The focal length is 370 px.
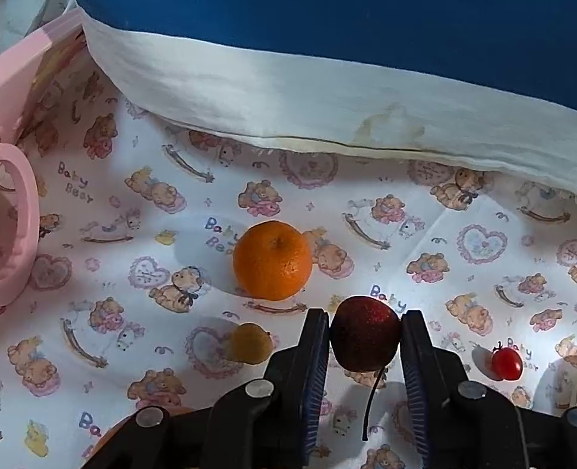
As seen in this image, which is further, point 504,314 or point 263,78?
point 504,314

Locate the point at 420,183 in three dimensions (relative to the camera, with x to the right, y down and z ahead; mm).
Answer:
(81, -31, 212)

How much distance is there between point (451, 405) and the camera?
0.230 ft

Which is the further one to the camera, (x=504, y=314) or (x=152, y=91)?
(x=504, y=314)

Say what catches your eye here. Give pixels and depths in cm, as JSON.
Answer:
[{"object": "big cushion", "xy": [422, 25], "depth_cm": 12.3}]

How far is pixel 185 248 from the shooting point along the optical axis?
0.249m

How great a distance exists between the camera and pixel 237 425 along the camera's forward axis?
0.225ft

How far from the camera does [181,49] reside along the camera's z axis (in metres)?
0.130

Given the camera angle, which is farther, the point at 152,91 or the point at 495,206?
the point at 495,206

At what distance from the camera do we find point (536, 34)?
0.108 meters

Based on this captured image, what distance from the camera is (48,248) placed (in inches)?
8.81

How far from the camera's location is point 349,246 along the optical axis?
260mm

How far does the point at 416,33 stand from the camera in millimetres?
126

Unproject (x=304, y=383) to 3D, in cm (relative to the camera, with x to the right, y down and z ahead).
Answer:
(0.3, 3.5, 8.2)

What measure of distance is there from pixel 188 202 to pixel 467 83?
7.74 inches

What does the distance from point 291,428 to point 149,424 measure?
0.105 ft

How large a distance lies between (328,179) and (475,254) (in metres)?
0.117

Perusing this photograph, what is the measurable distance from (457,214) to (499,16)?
5.39 inches
